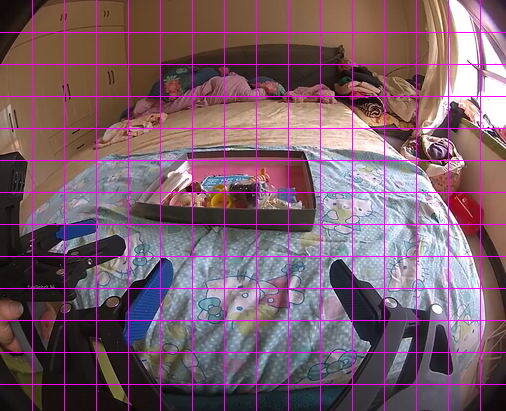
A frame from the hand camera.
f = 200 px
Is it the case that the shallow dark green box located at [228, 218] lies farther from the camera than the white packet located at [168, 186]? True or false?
false
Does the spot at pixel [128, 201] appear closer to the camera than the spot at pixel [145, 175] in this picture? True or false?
true
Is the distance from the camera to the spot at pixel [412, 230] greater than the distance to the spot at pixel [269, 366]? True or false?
true
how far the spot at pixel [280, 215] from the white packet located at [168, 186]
21.4 cm
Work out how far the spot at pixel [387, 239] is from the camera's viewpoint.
24.4 cm
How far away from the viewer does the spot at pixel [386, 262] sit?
21.4 cm
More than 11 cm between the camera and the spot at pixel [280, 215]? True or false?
true
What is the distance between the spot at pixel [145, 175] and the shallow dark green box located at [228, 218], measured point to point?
31.9 cm
